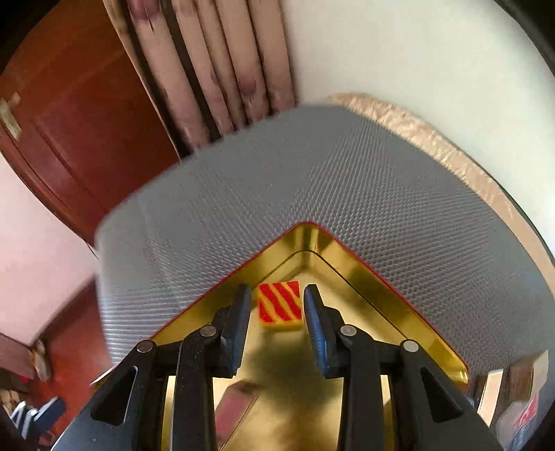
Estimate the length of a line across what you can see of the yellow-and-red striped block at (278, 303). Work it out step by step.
Actual span ≈ 3.2 cm
Endpoints: (277, 282), (281, 328)
Span in the image = √((281 - 277)² + (328 - 282)²) = 46 px
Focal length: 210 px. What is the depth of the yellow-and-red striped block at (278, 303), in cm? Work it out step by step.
Distance from the camera = focal length · actual span / span in the image = 210 · 3.2 / 46 = 14.6 cm
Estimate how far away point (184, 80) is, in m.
0.425
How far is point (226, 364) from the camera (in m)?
0.068
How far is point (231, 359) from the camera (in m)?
0.071
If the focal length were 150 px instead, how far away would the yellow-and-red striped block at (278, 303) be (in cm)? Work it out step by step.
Distance from the camera = focal length · actual span / span in the image = 150 · 3.2 / 46 = 10.4 cm
